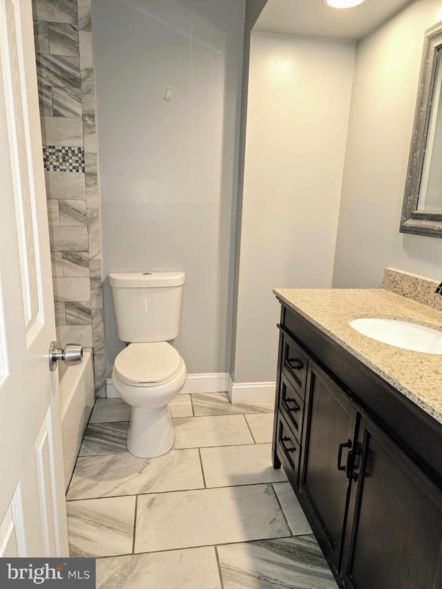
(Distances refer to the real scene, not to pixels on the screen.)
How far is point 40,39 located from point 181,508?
99.8 inches

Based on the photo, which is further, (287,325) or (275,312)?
(275,312)

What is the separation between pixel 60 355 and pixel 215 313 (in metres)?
1.79

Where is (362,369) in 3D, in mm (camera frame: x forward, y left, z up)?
(1079, -394, -209)

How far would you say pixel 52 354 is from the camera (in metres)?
0.91

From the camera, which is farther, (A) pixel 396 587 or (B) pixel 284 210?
(B) pixel 284 210

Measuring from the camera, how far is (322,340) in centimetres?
137

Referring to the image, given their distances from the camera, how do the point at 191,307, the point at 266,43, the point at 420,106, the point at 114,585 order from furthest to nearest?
the point at 191,307
the point at 266,43
the point at 420,106
the point at 114,585

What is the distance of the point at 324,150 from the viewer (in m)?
2.37

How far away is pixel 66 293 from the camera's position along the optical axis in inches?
97.4

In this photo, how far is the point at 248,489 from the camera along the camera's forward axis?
186 centimetres

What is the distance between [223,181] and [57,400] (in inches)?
72.0

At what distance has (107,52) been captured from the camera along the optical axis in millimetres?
2201

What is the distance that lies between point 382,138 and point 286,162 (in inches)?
22.2

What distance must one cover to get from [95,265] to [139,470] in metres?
1.24

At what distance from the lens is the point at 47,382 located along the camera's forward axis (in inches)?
34.6

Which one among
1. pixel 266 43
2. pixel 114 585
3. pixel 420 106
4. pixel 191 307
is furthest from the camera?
pixel 191 307

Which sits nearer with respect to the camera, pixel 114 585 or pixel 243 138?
pixel 114 585

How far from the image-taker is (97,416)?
245 centimetres

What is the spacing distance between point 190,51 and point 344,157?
111cm

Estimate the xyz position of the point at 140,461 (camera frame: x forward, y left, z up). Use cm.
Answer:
(204, 42, -88)

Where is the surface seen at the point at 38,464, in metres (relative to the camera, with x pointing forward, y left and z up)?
(0.83, 0.39, -0.36)

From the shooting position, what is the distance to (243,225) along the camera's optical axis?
7.83 feet
